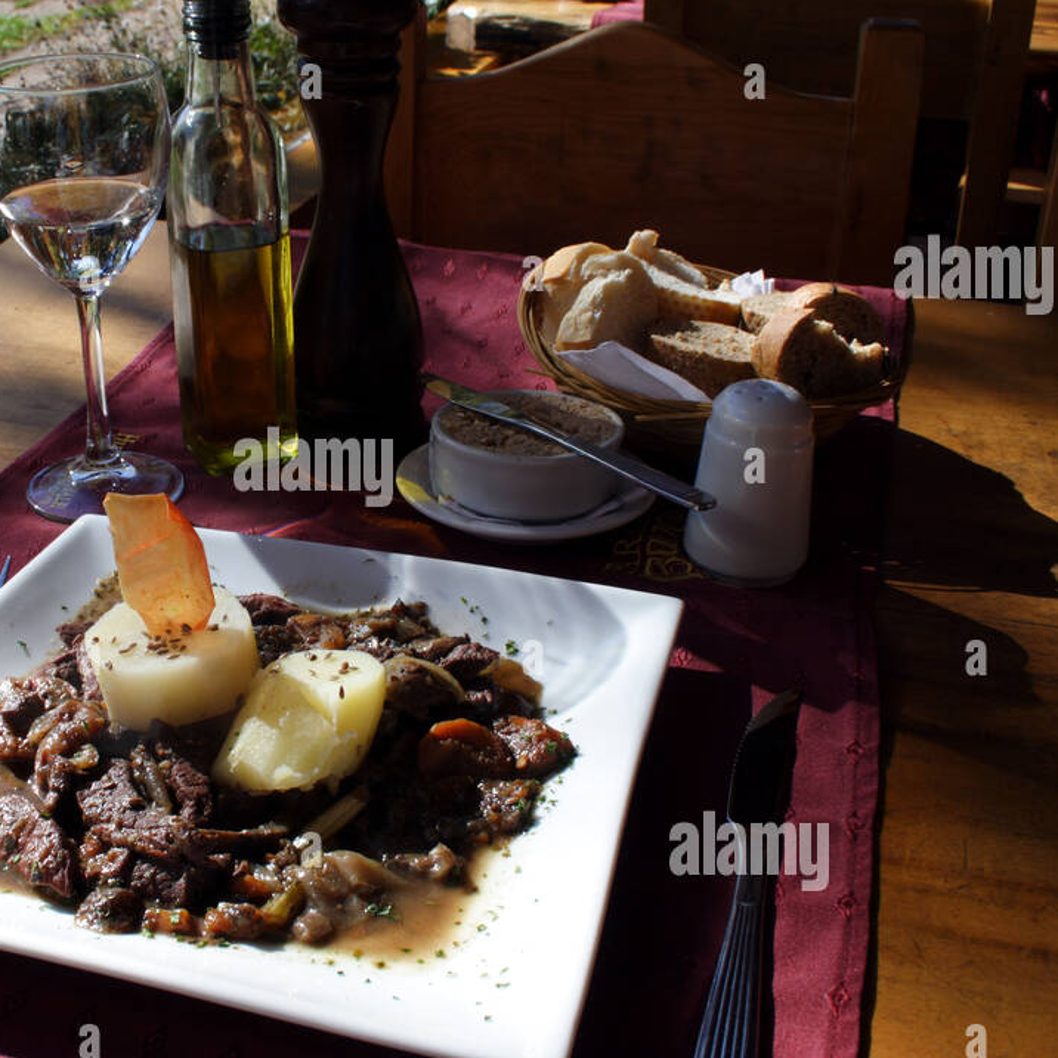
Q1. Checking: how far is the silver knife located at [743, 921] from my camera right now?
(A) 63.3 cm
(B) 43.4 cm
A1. A

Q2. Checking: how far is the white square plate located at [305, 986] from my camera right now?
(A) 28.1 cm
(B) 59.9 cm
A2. B

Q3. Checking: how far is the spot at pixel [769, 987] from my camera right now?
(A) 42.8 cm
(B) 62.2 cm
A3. B

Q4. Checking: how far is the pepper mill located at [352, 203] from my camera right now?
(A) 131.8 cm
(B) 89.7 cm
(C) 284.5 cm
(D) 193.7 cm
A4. B

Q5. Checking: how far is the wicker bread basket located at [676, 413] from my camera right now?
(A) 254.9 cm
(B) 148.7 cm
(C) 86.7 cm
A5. C

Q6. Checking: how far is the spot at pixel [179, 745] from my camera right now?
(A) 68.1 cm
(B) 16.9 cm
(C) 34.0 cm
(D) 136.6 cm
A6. A

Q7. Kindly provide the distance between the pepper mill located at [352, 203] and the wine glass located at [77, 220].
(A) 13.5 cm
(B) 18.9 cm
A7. A

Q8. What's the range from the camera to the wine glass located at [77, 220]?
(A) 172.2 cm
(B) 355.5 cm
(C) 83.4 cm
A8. C

